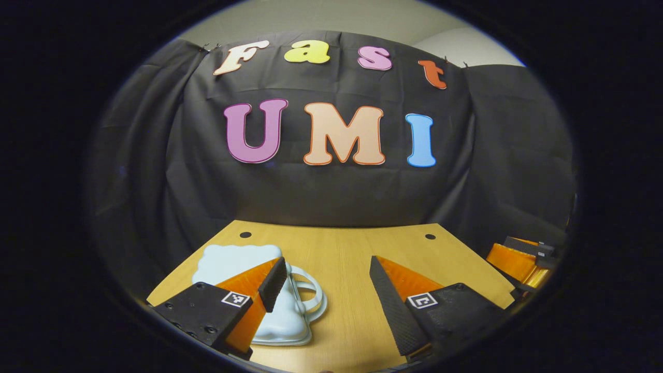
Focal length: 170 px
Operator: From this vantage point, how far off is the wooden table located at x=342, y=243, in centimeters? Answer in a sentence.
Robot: Looking through the camera, the wooden table located at x=342, y=243 is about 63.2 centimeters away.
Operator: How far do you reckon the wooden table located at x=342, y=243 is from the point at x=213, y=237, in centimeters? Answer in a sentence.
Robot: Measured in 3D, the distance from the wooden table located at x=342, y=243 to the point at x=213, y=237 is 56.9 centimeters.
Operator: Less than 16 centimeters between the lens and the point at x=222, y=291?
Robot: yes
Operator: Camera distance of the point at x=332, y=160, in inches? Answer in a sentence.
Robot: Looking through the camera, the point at x=332, y=160 is about 26.6 inches away.
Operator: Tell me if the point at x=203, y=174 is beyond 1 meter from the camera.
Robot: no
